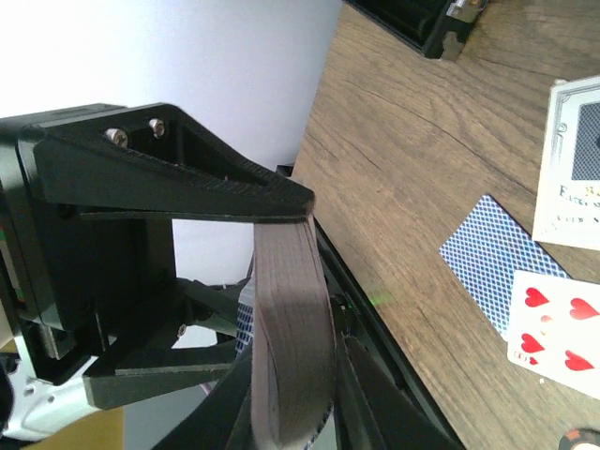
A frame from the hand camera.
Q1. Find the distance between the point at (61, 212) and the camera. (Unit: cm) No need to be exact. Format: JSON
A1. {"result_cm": 11}

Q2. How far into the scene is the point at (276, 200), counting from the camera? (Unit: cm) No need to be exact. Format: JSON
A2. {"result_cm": 11}

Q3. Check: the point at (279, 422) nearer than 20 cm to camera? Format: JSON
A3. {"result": true}

